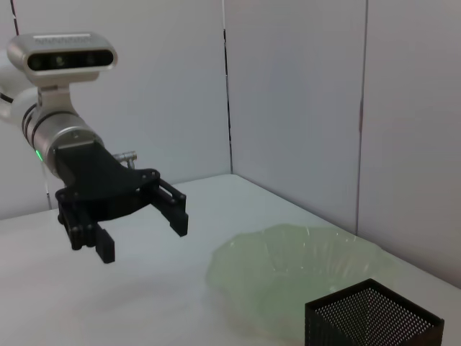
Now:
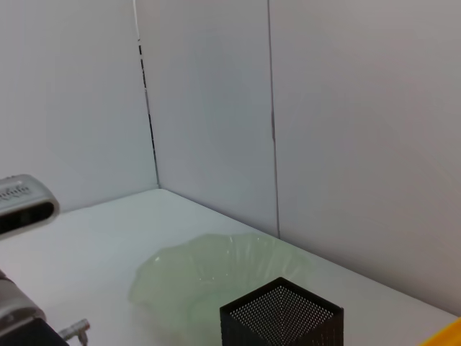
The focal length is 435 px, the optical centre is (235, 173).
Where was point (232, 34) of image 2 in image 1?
[322, 19]
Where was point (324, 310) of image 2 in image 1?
[420, 319]
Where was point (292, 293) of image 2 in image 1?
[382, 296]
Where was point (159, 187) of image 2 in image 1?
[232, 172]
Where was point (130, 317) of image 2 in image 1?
[203, 300]
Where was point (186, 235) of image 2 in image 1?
[259, 223]
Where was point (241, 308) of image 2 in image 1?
[327, 307]
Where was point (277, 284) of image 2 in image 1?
[367, 286]
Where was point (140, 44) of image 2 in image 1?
[224, 30]
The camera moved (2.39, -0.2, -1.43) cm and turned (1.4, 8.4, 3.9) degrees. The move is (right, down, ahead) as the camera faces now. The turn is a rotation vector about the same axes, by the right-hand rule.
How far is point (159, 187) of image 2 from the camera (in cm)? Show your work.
Match in image 1: (232, 172)
Lens distortion: small
With the camera's turn undone = (232, 172) rotated by (-1.4, -8.4, -3.9) degrees = (168, 185)
Shift in x = 168 - 159 = 9 px, too small to triangulate
Depth by eye ~ 106.3 cm
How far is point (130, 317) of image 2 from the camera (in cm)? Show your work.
Match in image 1: (203, 300)
Lens distortion: small
With the camera's turn undone = (203, 300) rotated by (-1.4, -8.4, -3.9) degrees = (147, 319)
Shift in x = 147 - 130 = 17 px
Pixels from centre = 147 - 235 = -88 px
Depth = (focal length * move right - pixels from centre * move ahead) / shift = (435 * 2.39 - (-88) * (-1.43)) / 17 = (1039.65 - 125.84) / 17 = 913.81 / 17 = 53.8 cm
